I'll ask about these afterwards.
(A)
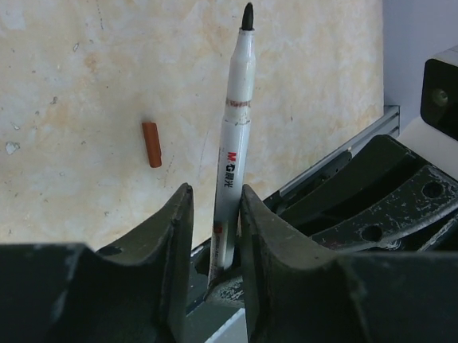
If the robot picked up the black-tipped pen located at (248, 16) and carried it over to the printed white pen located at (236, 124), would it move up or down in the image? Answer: Down.
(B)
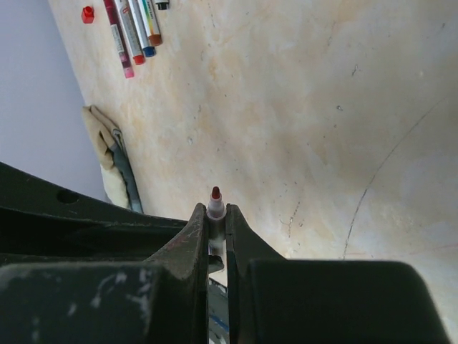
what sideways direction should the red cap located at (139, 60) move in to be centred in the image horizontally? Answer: Right.
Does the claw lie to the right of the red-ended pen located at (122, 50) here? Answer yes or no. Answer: Yes.
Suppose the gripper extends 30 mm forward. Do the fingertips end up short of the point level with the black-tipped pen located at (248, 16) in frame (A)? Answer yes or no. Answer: No.
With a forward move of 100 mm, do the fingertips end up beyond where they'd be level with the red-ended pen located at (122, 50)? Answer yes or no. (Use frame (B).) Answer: No.
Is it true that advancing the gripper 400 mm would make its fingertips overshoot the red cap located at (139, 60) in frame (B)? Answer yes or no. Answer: Yes.
